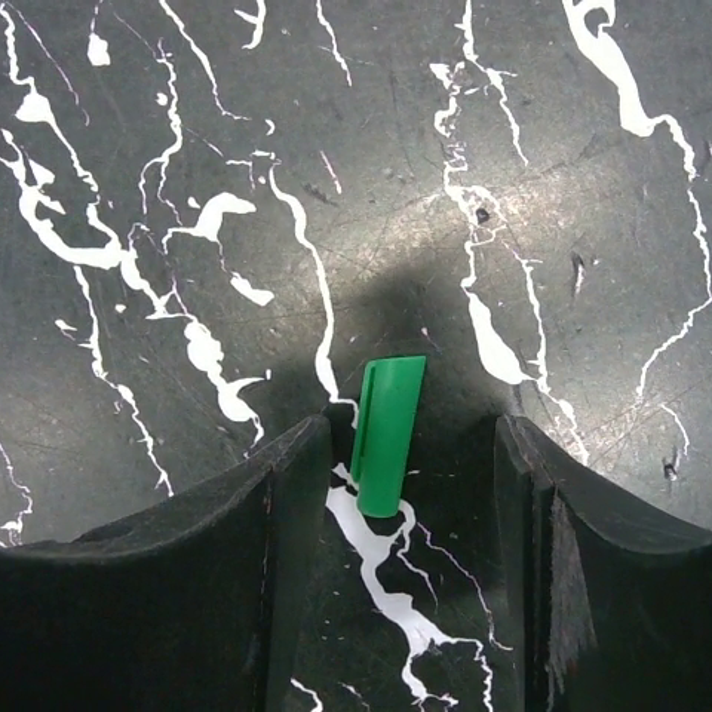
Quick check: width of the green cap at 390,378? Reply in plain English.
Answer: The estimated width of the green cap at 390,378 is 1.3cm.
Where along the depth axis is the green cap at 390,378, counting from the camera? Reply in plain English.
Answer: The range from the camera to the green cap at 390,378 is 14.4cm.
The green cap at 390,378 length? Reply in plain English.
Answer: Physically, the green cap at 390,378 is about 4.1cm in length.
